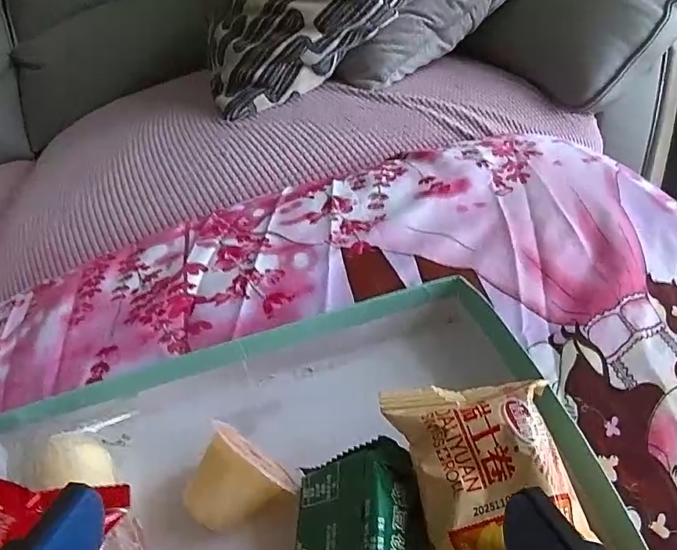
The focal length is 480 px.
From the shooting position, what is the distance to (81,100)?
0.782 meters

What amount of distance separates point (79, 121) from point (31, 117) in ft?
0.442

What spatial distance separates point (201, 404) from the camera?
235 mm

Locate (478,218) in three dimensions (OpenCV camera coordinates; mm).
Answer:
(101, -42, 338)

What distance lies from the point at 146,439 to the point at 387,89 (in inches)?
17.91

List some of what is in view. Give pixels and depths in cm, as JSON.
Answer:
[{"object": "teal-rimmed white tray", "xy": [346, 320], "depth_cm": 24.3}]

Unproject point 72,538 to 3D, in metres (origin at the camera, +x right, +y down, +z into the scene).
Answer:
(-0.055, 0.053, 0.078)

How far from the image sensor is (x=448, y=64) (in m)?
0.581

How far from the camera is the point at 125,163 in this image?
49.3cm

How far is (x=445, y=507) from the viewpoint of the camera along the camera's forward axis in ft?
0.461

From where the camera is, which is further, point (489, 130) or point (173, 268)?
point (489, 130)

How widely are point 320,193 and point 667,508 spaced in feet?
1.067

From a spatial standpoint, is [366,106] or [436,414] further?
[366,106]

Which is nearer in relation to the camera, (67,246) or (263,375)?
(263,375)

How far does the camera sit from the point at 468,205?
1.157 feet

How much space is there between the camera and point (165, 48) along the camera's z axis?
31.24 inches

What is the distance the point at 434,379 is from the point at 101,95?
0.838 meters

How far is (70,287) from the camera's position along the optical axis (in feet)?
1.114
